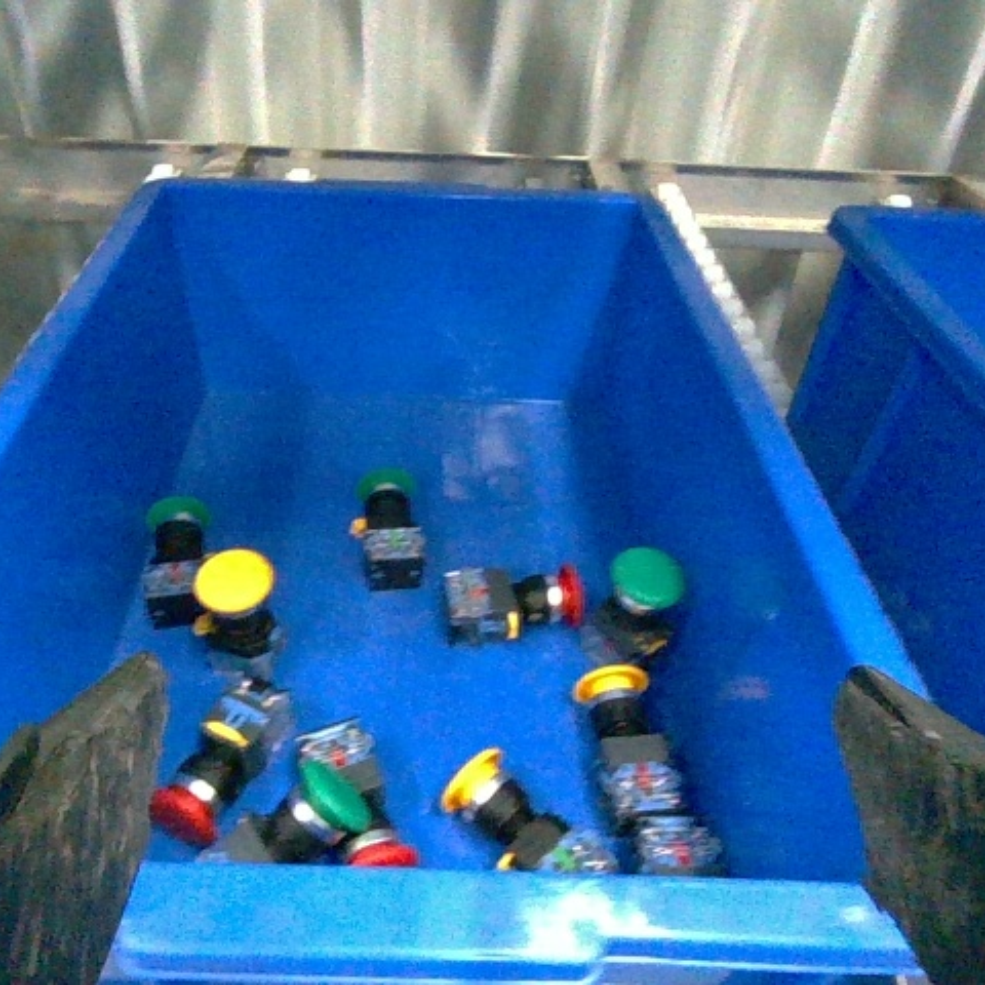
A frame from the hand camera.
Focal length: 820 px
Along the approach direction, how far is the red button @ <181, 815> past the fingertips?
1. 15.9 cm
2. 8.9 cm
1. 15.9 cm
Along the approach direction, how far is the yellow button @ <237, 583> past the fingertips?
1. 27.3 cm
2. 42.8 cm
1. 27.3 cm
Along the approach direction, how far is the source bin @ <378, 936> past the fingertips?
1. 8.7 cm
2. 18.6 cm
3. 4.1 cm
3. 4.1 cm
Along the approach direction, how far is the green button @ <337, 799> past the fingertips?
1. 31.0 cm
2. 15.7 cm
2. 15.7 cm
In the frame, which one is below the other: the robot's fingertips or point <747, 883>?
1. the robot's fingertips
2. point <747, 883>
2. point <747, 883>
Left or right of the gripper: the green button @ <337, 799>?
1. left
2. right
1. left
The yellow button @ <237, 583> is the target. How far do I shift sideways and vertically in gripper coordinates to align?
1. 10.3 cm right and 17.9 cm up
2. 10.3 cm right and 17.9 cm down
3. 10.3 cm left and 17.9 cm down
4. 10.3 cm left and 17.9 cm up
3. 10.3 cm left and 17.9 cm down
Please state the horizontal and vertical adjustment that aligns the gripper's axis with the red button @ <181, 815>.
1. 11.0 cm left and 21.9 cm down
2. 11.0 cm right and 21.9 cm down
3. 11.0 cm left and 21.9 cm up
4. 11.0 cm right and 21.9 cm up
1. 11.0 cm left and 21.9 cm down
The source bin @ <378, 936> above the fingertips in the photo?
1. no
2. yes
1. no
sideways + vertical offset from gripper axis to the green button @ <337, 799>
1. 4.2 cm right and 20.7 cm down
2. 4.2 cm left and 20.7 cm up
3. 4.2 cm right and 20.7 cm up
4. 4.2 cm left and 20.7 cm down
4. 4.2 cm left and 20.7 cm down
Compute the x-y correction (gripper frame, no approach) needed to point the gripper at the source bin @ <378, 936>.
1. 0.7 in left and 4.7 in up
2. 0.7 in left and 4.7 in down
2. 0.7 in left and 4.7 in down
